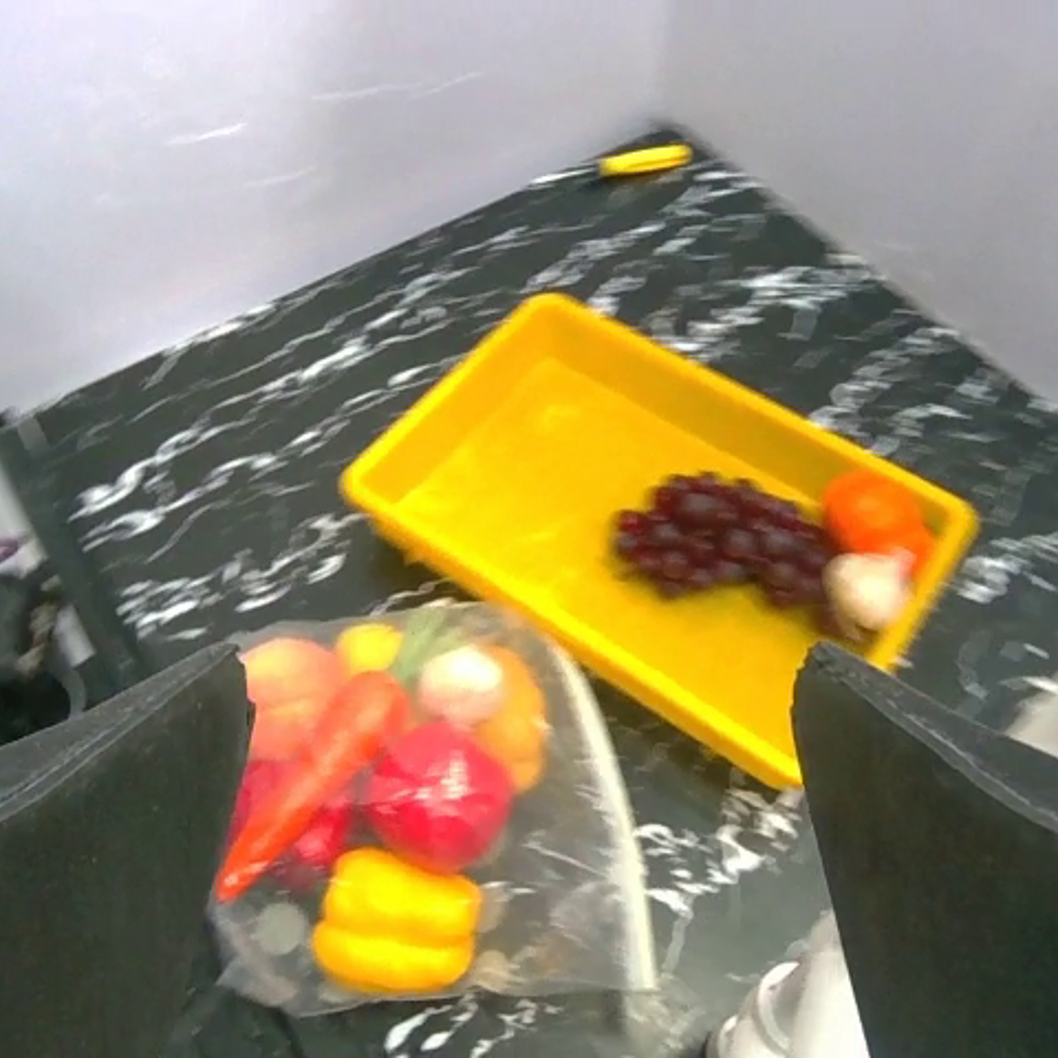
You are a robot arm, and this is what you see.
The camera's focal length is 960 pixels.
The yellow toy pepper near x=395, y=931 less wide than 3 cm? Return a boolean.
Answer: false
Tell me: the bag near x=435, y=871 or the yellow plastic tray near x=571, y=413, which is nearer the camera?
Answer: bag
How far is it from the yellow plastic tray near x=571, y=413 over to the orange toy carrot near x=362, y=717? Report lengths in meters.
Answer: 0.343
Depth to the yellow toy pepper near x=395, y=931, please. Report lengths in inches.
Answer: 19.4
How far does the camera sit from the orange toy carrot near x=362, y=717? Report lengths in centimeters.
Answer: 53.5
